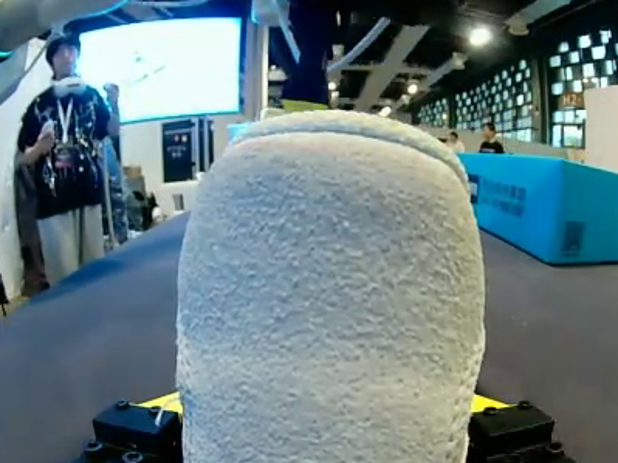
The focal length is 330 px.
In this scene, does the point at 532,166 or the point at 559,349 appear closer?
the point at 559,349

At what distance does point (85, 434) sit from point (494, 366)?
24.0 cm

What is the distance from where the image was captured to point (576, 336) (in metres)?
0.182

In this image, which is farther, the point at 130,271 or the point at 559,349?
the point at 130,271

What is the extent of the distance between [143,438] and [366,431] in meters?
0.059

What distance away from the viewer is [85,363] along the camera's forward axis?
17.4cm

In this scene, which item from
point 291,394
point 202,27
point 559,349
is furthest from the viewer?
point 202,27

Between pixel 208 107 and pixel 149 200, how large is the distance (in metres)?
2.364

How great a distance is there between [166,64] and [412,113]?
5.679 m

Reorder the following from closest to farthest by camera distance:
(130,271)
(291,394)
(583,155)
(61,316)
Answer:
(291,394) < (61,316) < (130,271) < (583,155)

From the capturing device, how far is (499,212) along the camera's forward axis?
477mm

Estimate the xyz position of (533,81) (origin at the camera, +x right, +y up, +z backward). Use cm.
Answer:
(428.9, 311.1, -478.5)

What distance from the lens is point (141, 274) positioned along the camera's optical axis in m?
0.349

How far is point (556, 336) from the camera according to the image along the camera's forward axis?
186 mm

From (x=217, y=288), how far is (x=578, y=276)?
1.404 ft

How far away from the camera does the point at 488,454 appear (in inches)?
2.27

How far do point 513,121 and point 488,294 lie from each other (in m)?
6.939

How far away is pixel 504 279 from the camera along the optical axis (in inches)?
12.04

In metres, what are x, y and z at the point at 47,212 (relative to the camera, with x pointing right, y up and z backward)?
(-1.190, 0.124, -1.131)

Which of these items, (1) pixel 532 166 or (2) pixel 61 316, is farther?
(1) pixel 532 166

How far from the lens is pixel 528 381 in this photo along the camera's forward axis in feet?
0.480

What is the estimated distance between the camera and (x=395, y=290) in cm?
5.3

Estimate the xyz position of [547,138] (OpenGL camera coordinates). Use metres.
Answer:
(4.448, 1.917, -4.802)
